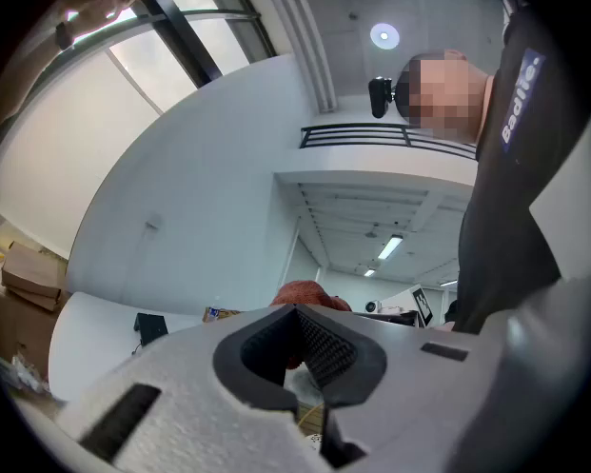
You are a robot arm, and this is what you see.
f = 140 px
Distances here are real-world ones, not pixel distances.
<question>What's the distance between point (363,206) and point (161,207)?</question>
<answer>About 2.42 m</answer>
<question>What's the distance between point (405,232) and point (221,138)?</question>
<answer>About 3.04 m</answer>
<question>What's the distance between point (297,215) and point (399,166)?</question>
<answer>About 1.78 m</answer>
<question>Camera distance of point (384,225)?</question>
<answer>About 2.42 m</answer>
<question>From this vantage point, how far off is point (363,206)?</question>
<answer>About 2.15 m</answer>
<question>Which is closer to where the photo was taken from, point (399,166) or point (405,232)?</question>
<answer>Point (399,166)</answer>
